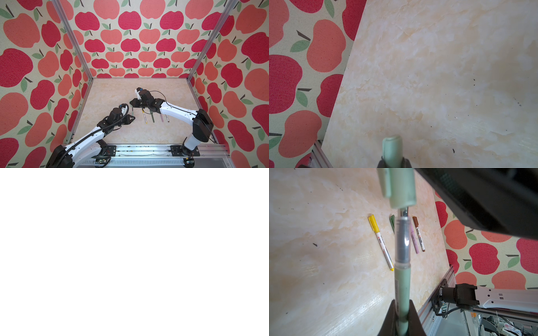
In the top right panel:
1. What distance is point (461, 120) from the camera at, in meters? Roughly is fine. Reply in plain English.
The distance between the lens and point (461, 120) is 0.24 meters.
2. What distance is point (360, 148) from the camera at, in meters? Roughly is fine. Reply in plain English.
The distance between the lens and point (360, 148) is 0.37 meters.
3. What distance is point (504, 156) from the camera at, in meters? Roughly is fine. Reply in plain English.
The distance between the lens and point (504, 156) is 0.20 meters.
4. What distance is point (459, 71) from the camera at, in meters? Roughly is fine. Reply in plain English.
The distance between the lens and point (459, 71) is 0.26 meters.
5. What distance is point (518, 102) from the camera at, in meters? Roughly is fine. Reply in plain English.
The distance between the lens and point (518, 102) is 0.20 meters.
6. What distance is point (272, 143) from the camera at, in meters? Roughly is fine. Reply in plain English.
The distance between the lens and point (272, 143) is 0.42 meters.
